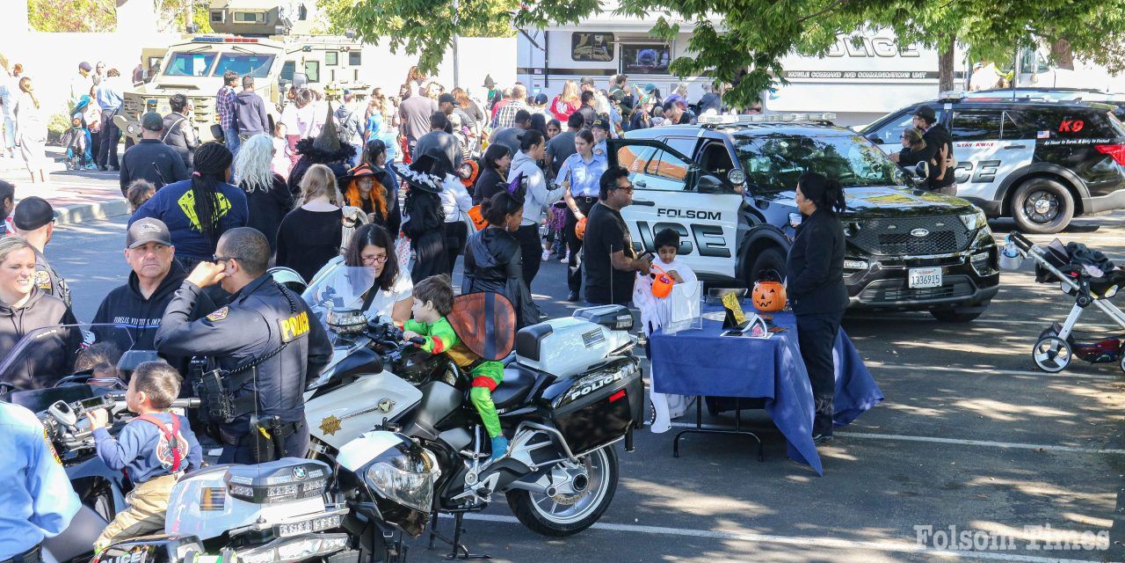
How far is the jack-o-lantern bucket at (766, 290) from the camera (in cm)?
842.2
